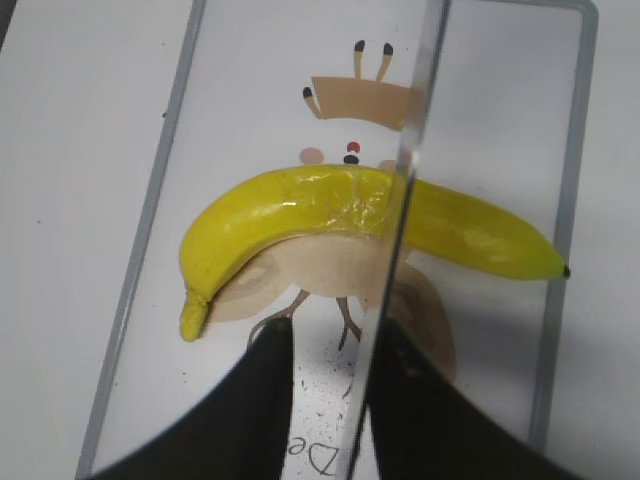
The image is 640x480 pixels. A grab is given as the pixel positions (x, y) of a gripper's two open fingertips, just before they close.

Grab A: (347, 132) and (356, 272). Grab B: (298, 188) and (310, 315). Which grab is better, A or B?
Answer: A

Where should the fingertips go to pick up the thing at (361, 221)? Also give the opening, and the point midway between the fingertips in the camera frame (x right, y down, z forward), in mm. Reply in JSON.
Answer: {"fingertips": [[335, 142], [358, 263]], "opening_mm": 63, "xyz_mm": [12, -12, 246]}

